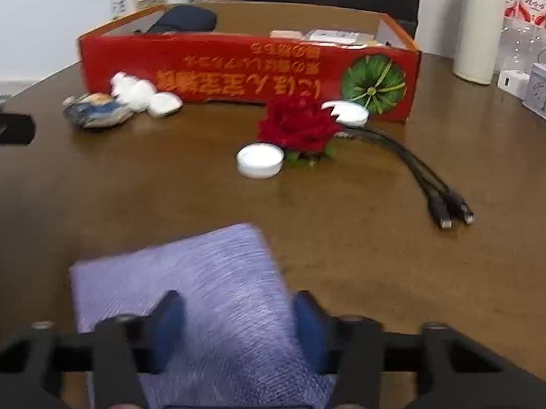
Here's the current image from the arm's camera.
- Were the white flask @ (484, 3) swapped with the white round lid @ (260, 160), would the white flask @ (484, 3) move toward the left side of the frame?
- yes
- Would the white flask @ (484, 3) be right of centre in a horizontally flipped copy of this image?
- no
